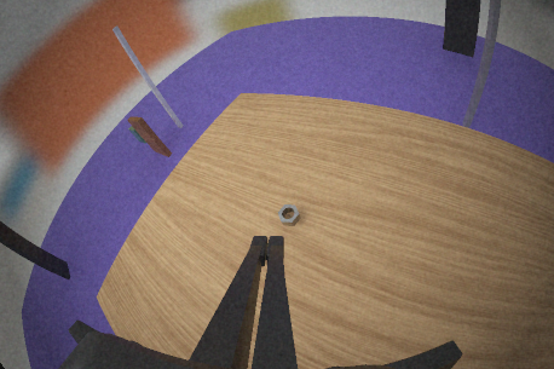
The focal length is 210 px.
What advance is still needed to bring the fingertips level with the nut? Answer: The approach-axis offset between the TCP and the nut is 17.0 cm.
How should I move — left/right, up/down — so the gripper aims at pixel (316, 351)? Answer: For the TCP to aim directly at pixel (316, 351), the required in-plane correction is 4.4 cm to the right and 16.6 cm down.
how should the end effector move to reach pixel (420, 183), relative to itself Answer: To bring the fingertips to pixel (420, 183), the gripper must move 20.3 cm to the right, 0.0 cm up and 15.0 cm forward.
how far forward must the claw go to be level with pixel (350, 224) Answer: Pixel (350, 224) lies ahead of the gripper tips, along the gripper axis, by 13.8 cm.
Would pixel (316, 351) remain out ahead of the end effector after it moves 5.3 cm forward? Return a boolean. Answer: False
